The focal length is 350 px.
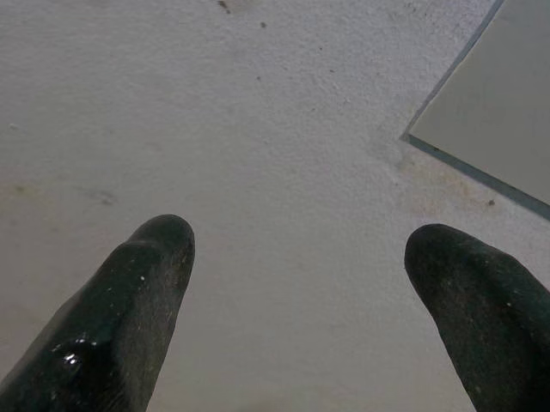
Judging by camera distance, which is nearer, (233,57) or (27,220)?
(233,57)

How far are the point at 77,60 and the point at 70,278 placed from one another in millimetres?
232

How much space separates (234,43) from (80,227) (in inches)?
9.05

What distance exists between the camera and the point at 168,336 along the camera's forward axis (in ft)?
0.283

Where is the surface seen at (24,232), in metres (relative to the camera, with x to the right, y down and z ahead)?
(-0.251, 0.026, 0.344)

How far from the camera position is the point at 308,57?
24.5 cm

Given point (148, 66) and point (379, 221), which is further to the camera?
point (379, 221)

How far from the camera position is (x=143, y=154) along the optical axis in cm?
29.2

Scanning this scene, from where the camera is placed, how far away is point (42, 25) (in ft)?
0.806

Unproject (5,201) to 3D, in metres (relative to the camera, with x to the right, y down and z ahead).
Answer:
(-0.256, -0.004, 0.326)

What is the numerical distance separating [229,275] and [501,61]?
0.286 m

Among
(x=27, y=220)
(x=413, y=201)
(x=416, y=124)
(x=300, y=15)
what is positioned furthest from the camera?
(x=27, y=220)

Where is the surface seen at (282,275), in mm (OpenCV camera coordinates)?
(4, 69, 348)

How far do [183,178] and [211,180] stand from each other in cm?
2.5

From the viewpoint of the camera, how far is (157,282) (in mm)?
72

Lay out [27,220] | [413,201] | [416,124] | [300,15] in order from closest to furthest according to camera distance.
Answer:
[300,15] < [416,124] < [413,201] < [27,220]

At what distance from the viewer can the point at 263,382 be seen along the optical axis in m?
0.441

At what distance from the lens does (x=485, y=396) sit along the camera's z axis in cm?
7.0

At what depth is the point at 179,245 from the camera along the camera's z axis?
86mm

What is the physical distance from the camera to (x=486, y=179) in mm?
280

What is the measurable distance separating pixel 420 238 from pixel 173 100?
22.7 cm

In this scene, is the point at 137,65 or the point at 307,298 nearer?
the point at 137,65

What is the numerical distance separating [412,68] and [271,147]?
0.386 ft
